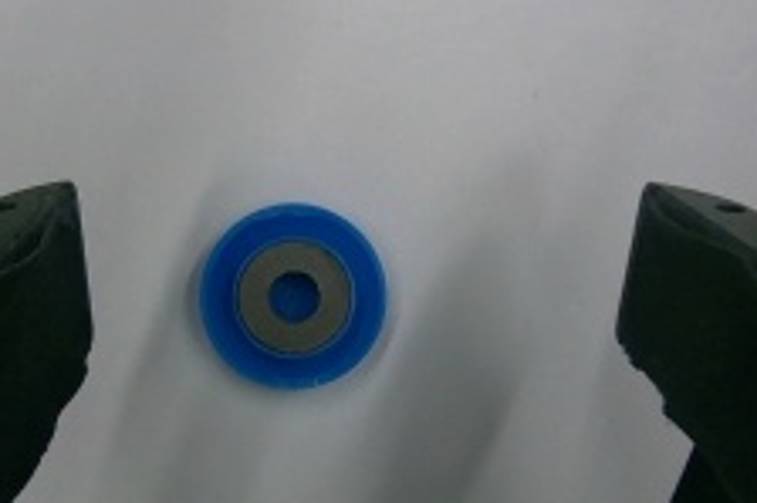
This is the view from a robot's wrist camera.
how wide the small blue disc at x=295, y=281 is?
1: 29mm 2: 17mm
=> 1
